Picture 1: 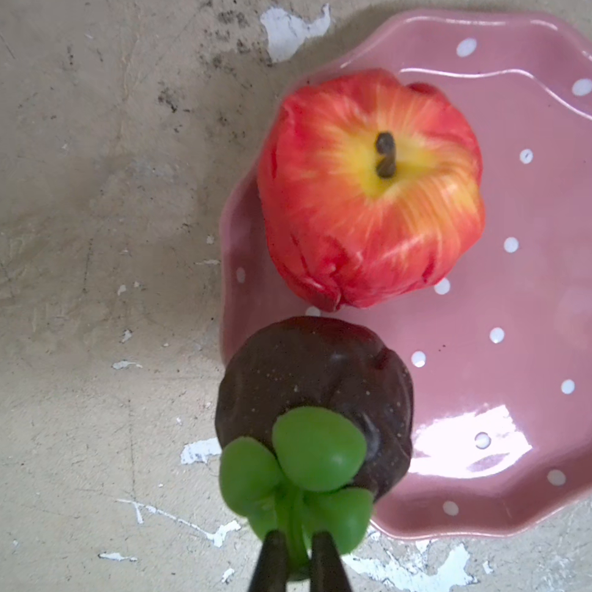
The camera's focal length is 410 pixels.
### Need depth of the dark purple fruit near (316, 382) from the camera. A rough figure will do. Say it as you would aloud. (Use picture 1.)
one hundred six millimetres

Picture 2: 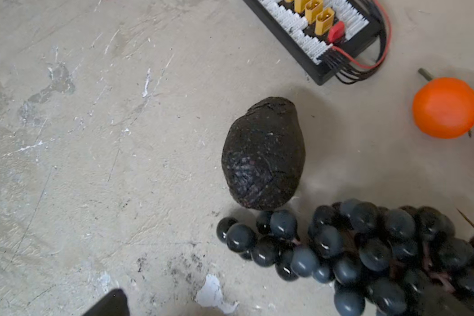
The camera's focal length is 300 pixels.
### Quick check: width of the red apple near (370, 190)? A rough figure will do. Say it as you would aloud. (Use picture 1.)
sixty-one millimetres

